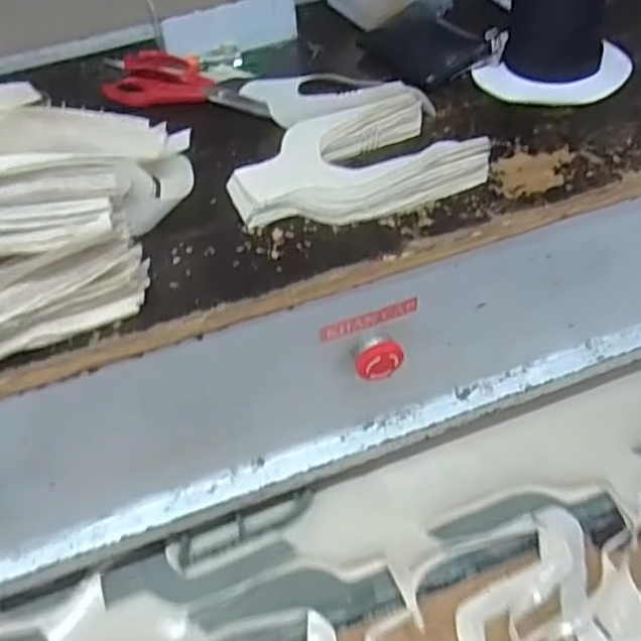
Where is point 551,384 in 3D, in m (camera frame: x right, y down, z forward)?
(0.226, 0.062, 0.661)

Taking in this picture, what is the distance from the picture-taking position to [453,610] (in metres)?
0.597

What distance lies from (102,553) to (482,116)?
0.496 meters

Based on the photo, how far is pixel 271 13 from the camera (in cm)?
68.3

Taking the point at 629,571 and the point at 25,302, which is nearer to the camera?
the point at 25,302

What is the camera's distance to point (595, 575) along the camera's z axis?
0.599 metres

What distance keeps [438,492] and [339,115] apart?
37.5 centimetres

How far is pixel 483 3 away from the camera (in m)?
0.724

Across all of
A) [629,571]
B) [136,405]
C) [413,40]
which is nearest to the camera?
[629,571]

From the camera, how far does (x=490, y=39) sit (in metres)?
0.624

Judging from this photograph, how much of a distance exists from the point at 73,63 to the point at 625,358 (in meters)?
0.641

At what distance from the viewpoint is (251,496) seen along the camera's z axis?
0.608 m

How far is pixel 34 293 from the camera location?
1.371 ft

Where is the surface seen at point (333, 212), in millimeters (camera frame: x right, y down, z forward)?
(9, -78, 490)

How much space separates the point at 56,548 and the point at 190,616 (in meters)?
0.130

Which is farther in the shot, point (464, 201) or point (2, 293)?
point (464, 201)

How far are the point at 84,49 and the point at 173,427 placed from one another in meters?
0.473

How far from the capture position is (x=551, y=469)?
658mm

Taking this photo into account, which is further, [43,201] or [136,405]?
[136,405]

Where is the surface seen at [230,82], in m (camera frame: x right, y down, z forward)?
(-0.085, -0.225, 0.639)

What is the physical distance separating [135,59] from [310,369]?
1.388ft

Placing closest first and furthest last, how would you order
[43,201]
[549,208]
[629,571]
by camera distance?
[43,201], [549,208], [629,571]

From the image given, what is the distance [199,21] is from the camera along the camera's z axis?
2.144 feet
